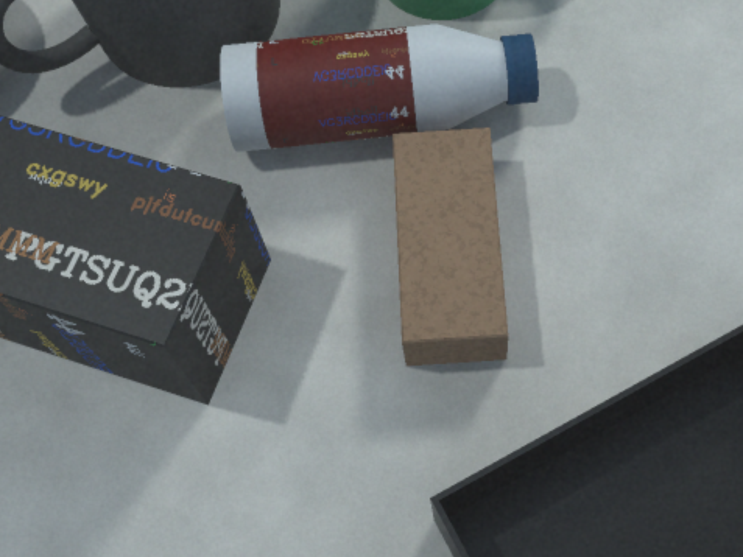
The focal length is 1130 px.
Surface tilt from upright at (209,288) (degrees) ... 0°
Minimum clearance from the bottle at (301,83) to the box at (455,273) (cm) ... 0.6 cm
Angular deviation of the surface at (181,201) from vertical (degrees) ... 90°
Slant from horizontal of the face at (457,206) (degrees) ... 0°
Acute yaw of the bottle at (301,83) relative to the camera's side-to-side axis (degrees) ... 4°
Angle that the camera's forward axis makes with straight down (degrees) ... 23°
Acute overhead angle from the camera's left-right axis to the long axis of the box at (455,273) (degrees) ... 88°
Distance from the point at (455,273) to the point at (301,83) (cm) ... 10.2 cm
